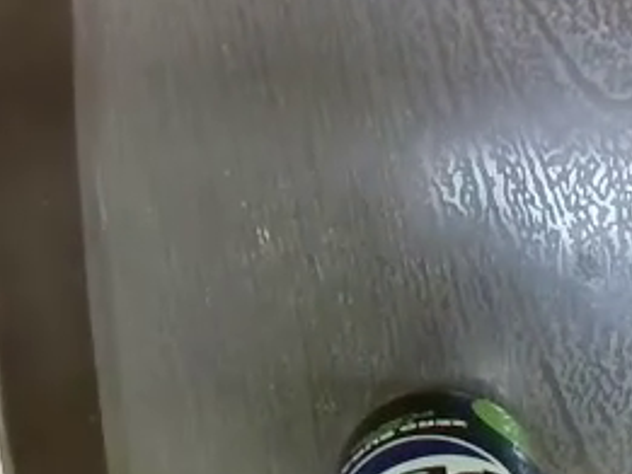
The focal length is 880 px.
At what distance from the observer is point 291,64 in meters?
0.21

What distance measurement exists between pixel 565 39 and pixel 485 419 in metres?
0.09

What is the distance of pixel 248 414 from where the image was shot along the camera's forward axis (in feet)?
0.73

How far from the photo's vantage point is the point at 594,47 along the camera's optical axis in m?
0.20

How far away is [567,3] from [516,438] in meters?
0.11

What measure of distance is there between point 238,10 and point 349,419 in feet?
0.35

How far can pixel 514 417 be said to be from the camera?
0.706ft

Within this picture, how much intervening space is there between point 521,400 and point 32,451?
4.94 inches

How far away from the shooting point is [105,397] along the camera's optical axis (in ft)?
0.74

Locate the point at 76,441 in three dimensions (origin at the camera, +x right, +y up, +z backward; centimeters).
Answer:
(-6.4, -5.2, -22.2)

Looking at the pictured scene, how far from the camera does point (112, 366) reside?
0.23 meters

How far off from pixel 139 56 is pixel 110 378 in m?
0.08

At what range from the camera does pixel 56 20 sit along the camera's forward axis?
0.21 metres

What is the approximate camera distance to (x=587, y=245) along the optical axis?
0.686 feet

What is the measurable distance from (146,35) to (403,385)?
109 millimetres

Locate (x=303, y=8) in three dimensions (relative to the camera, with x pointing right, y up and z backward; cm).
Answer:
(-0.3, 5.6, -20.9)

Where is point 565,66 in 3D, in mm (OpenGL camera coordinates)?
(59, 42, -204)

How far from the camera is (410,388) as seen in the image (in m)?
0.22
